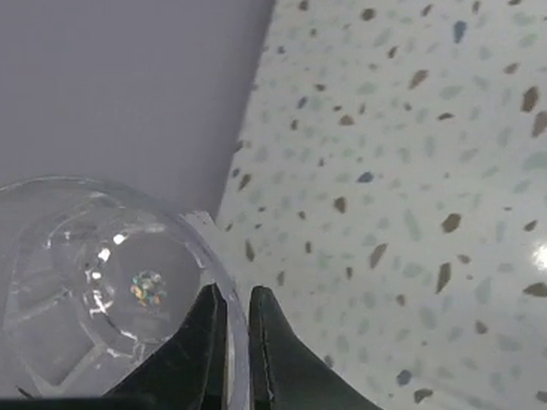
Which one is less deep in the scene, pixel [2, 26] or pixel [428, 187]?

Pixel [428, 187].

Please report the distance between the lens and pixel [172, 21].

72.1 cm.

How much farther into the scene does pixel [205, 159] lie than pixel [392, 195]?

23.2 cm.

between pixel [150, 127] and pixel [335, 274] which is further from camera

Pixel [150, 127].

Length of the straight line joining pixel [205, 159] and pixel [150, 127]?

8.9 cm.

